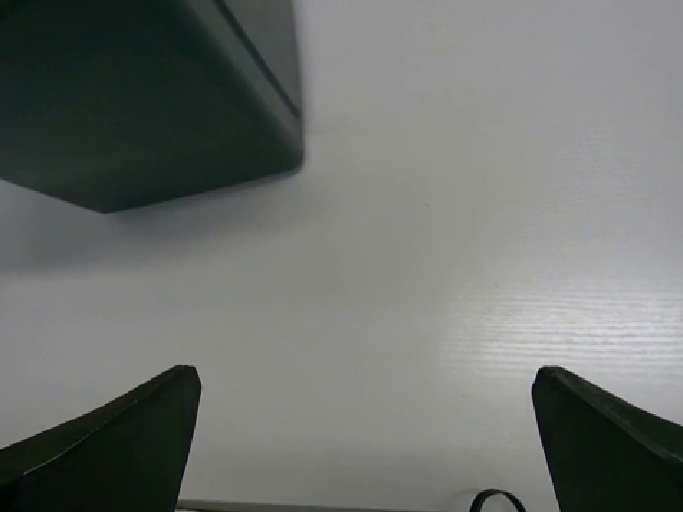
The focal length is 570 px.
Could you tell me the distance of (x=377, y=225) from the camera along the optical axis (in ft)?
1.526

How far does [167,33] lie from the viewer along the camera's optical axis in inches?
11.95

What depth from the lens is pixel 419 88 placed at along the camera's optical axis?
1.582 ft

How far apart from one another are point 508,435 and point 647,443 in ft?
1.111

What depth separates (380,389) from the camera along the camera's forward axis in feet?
1.424

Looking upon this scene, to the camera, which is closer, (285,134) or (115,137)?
(115,137)

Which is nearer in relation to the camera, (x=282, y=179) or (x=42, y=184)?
(x=42, y=184)

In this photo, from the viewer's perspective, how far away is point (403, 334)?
43.9 centimetres

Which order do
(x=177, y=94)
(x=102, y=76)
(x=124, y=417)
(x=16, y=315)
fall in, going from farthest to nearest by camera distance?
(x=16, y=315) > (x=177, y=94) > (x=102, y=76) > (x=124, y=417)

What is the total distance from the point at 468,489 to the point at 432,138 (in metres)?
0.277

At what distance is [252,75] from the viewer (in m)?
0.368

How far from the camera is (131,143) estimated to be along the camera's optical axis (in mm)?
408

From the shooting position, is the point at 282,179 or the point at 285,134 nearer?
the point at 285,134

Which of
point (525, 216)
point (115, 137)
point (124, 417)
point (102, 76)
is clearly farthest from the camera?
point (525, 216)

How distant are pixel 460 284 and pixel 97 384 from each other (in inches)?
12.94

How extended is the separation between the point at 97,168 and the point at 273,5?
0.185 m

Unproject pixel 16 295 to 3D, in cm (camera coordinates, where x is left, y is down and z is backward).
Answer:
(30.7, 3.8, -54.8)

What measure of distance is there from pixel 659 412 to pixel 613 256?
0.115m

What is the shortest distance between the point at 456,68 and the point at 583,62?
10.1 centimetres

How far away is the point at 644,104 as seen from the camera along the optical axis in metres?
0.428

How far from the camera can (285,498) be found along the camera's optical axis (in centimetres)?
43.5

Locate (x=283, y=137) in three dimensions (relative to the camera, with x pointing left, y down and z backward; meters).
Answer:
(0.044, -0.091, -0.445)

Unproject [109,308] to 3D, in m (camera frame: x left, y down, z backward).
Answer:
(0.207, 0.048, -0.516)
